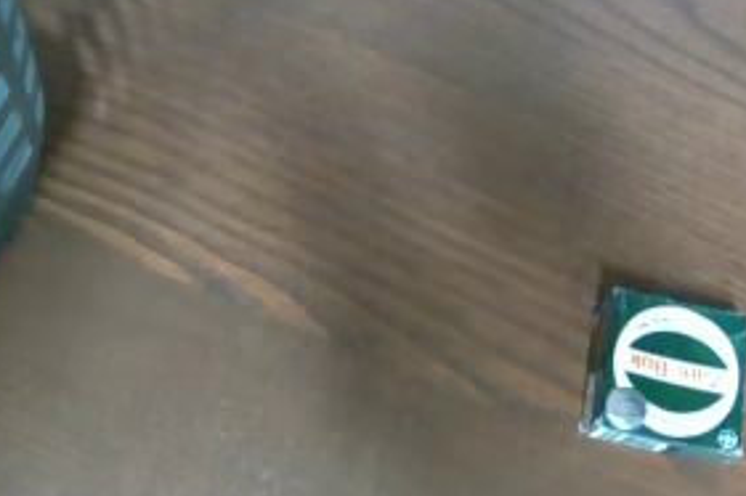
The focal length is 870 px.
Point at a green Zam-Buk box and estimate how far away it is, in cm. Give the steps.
Pixel: (670, 346)
Opposite edges: (591, 362), (744, 384)
Size in pixels = sqrt((744 - 591)^2 + (384 - 362)^2) = 155 px
True size: about 6.5 cm
Depth = focal length * true size / size in pixels = 870 * 6.5 / 155 = 36.5 cm
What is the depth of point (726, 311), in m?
0.376
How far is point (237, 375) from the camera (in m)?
0.370
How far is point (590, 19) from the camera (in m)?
0.442
